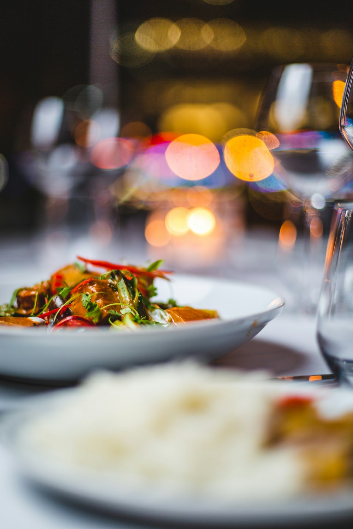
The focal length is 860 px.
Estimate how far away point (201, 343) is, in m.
0.563
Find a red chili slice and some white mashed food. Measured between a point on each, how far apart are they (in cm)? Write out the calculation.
Red chili slice: at (125, 267), depth: about 71.3 cm
White mashed food: at (173, 432), depth: about 42.5 cm
Gap across the image: about 9.0 cm
Depth gap = 71.3 - 42.5 = 28.8 cm
Distance = sqrt(gap across the image^2 + depth gap^2) = sqrt(9.0^2 + 28.8^2) = 30.2 cm
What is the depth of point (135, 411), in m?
0.431
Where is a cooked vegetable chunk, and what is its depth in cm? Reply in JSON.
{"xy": [96, 300], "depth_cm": 64.5}
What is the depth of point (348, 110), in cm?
64.4
